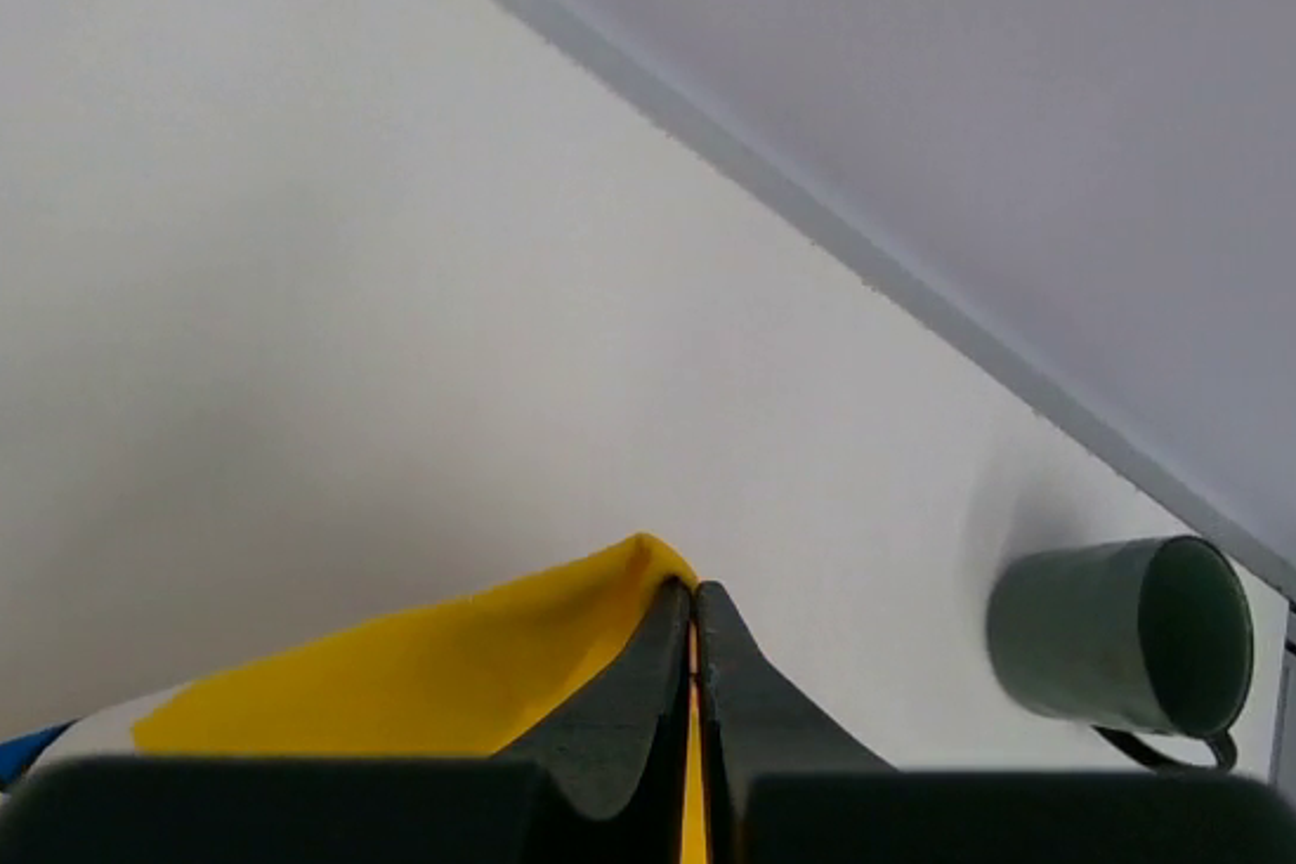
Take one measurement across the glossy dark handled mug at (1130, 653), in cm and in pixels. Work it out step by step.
Physical size ≈ 11.8 cm
Edge pixels: (990, 653), (1252, 653)
Apparent size = 1252 - 990 = 262 px
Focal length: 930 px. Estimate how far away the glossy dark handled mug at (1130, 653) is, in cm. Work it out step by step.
Distance from the camera = focal length × physical size / apparent size = 930 × 11.8 / 262 = 41.9 cm
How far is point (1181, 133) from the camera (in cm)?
34.0
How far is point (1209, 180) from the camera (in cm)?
35.6
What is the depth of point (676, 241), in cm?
38.9
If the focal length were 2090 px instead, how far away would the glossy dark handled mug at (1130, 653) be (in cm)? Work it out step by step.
Distance from the camera = focal length × physical size / apparent size = 2090 × 11.8 / 262 = 94.1 cm
